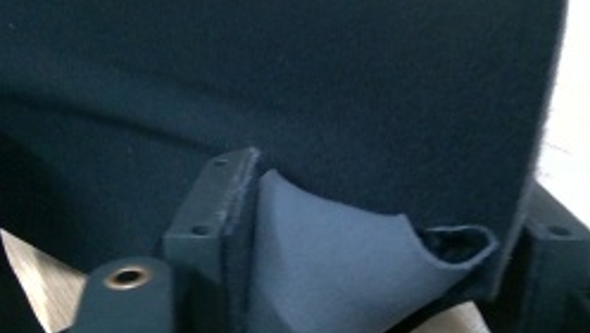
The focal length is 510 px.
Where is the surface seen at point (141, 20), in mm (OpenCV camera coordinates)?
(-52, -50, 178)

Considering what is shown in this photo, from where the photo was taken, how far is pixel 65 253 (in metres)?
0.143

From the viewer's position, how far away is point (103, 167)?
15.0 centimetres

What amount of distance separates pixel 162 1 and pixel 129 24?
0.047 feet

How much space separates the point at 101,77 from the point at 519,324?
14.4 centimetres

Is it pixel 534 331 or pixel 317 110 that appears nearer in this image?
pixel 534 331

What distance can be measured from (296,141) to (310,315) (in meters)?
0.059

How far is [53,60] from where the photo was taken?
6.88 inches

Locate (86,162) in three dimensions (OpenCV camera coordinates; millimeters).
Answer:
(-61, -1, 153)

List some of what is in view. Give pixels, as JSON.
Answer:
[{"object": "folded grey-lined fabric", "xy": [348, 281]}]

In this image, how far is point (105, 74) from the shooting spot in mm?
168

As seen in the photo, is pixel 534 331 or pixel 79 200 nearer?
pixel 534 331

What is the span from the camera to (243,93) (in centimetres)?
14.9

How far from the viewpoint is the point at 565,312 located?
0.070m

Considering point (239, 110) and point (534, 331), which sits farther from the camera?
point (239, 110)

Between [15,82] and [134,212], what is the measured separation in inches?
2.87

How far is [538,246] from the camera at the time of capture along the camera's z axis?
68mm

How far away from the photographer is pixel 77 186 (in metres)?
0.150
